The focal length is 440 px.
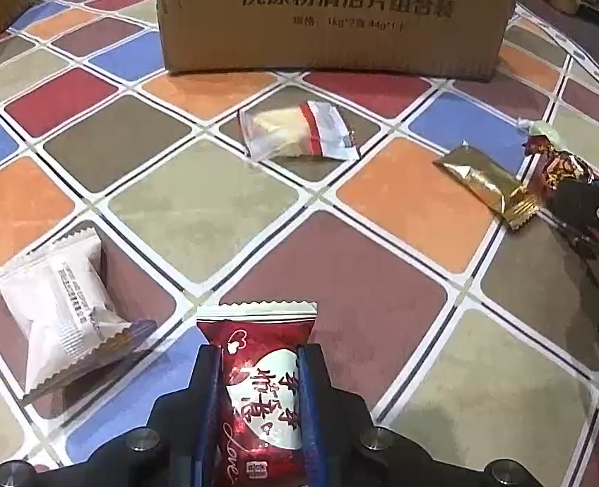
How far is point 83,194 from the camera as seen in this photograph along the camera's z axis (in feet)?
0.62

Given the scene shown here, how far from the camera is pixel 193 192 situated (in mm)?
192

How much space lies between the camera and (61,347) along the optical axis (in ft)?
0.37

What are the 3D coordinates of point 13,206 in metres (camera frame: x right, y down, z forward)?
(-0.141, -0.019, 0.181)

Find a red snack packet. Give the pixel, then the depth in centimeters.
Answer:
[261, 403], 10.1 centimeters

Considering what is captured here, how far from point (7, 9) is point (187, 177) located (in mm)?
377

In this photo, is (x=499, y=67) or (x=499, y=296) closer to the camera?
(x=499, y=296)

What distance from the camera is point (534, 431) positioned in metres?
0.13

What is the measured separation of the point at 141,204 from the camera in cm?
18.6

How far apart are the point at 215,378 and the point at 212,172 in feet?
0.41

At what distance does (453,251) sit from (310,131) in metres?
0.09

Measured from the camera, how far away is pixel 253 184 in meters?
0.20

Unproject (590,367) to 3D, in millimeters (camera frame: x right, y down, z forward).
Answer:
(122, 50, 145)

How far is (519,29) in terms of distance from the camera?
38.6 cm

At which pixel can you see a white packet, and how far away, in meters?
(59, 308), 0.121 meters

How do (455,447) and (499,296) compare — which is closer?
(455,447)

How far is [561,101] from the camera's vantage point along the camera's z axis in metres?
0.29

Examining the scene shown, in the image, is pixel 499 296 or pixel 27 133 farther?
pixel 27 133

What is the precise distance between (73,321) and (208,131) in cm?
13.6
